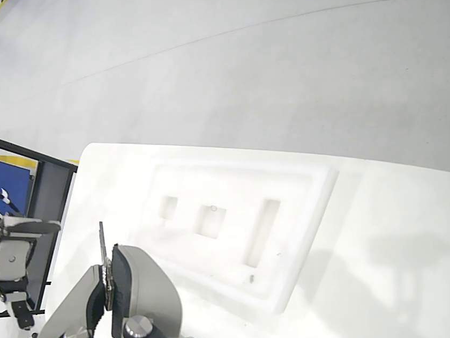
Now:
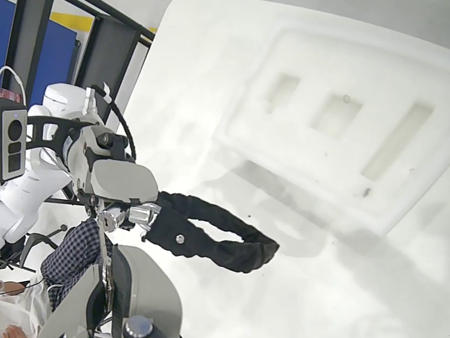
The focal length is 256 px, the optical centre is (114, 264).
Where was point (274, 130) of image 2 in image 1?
[171, 239]
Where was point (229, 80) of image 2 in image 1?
[132, 202]
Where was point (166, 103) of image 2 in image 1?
[92, 224]
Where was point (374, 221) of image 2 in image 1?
[265, 304]
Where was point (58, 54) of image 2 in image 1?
[14, 187]
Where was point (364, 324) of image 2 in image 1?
out of view
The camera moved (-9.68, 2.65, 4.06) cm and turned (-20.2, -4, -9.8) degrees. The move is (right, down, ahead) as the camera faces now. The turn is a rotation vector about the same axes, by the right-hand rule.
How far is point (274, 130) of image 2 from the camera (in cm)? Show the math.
Match in image 1: (171, 239)
Lens distortion: too large to triangulate
Depth by eye ~ 38.2 cm
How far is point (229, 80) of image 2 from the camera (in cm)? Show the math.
Match in image 1: (132, 202)
Lens distortion: too large to triangulate
Depth by eye ~ 45.4 cm
